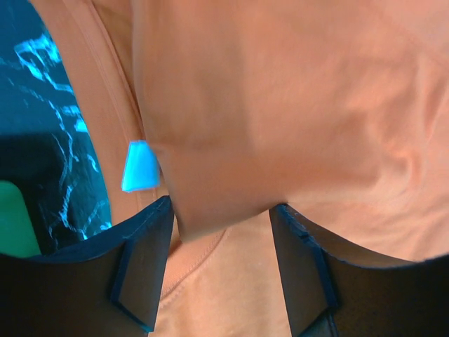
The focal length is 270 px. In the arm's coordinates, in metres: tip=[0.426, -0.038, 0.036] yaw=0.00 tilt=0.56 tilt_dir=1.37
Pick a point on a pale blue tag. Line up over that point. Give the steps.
Pale blue tag: pixel (141, 175)
Going straight down, the gripper lands at: (221, 204)
Error right in the picture: about -0.043 m
Error up in the picture: about 0.017 m
Picture right, in the arm's axes = (cos(yaw), sin(yaw)) = (cos(0.00), sin(0.00)) = (1.000, 0.000)
Picture up, in the arm's axes = (-sin(yaw), cos(yaw)) = (0.000, 1.000)
Move = error right * picture right + error up * picture up = -0.043 * (1.000, 0.000) + 0.017 * (0.000, 1.000) = (-0.043, 0.017) m
Target = tip + move = (0.426, -0.038) + (-0.043, 0.017) = (0.383, -0.021) m
Length of the move = sqrt((-0.043)^2 + 0.017^2) = 0.046 m
Lined up before moving (within 0.02 m)? 0.046 >= 0.02, so no
